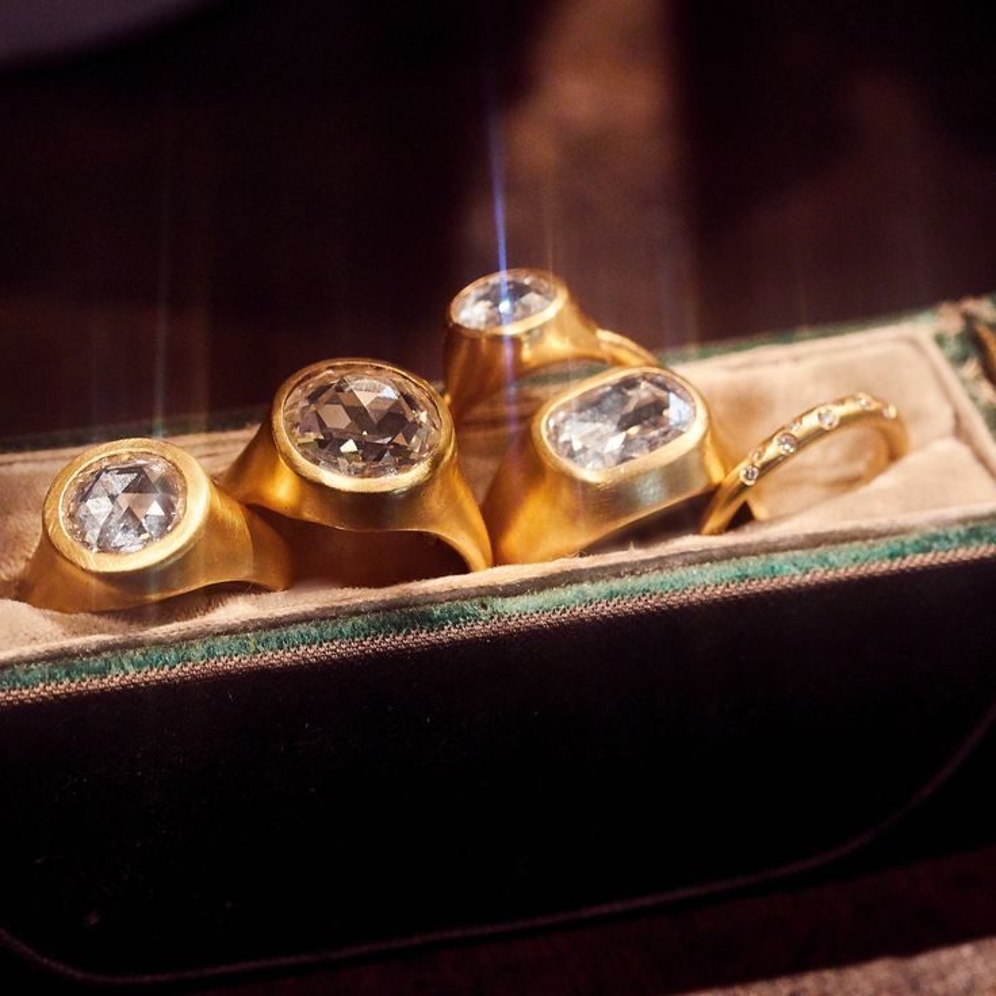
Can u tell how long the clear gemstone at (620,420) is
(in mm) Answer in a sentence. I'd guess 14 millimetres.
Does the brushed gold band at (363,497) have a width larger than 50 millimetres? no
